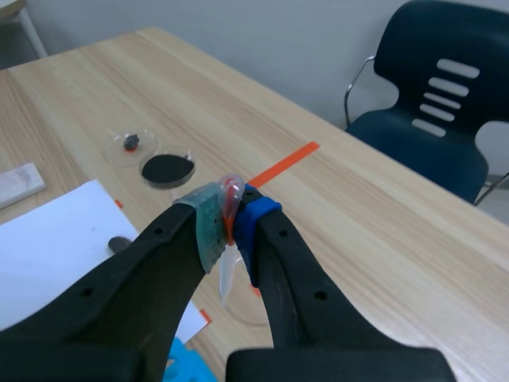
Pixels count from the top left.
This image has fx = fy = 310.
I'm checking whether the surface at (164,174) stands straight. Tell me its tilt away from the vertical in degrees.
86

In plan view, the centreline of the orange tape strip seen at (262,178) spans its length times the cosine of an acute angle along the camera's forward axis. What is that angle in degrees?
50

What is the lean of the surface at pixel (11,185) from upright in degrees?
88

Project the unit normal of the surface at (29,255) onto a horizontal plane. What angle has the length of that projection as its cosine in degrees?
89

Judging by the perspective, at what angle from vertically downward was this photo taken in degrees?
41

